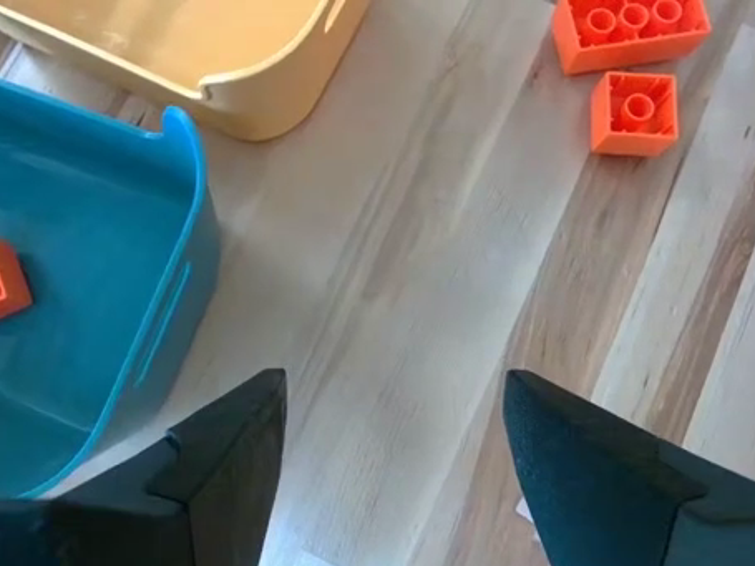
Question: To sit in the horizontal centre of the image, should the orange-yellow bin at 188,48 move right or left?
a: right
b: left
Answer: a

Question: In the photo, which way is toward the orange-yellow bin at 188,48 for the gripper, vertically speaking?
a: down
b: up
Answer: b

